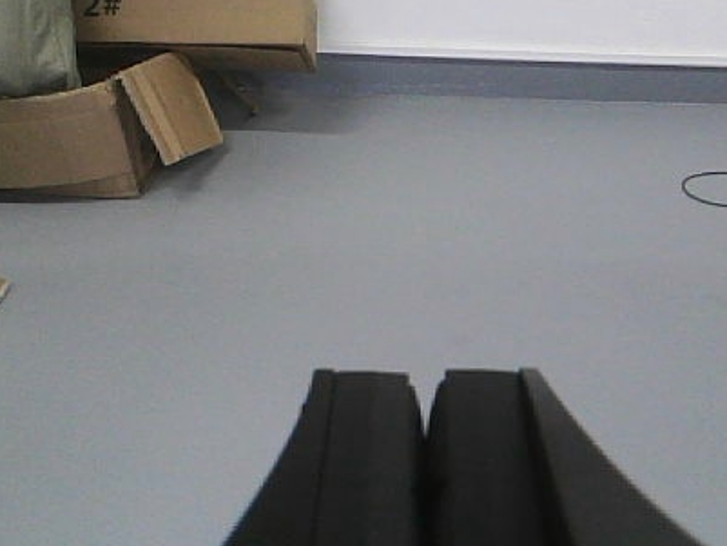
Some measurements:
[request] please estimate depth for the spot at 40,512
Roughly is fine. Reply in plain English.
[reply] About 1.3m.
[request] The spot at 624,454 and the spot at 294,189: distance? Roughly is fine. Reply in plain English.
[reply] Looks like 0.9m.
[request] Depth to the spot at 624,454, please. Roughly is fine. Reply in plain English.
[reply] 1.3m.
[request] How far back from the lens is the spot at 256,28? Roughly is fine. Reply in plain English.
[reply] The depth is 1.9m.
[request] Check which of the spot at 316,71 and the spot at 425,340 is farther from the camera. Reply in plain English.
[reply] My answer is the spot at 316,71.
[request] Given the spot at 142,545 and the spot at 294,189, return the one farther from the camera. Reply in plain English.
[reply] The spot at 294,189 is farther.
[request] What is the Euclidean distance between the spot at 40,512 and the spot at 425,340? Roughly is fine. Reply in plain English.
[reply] Estimated: 0.6m.
